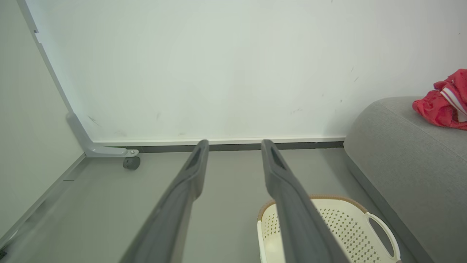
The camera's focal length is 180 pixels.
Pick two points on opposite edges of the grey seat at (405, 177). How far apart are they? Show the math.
Physical span ≈ 44.9 cm
Edge pixels: (405, 96), (405, 242)
Span in the image = 242 − 96 = 146 px
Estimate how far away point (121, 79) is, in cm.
62.6
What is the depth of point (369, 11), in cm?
55.4
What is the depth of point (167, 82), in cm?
64.7
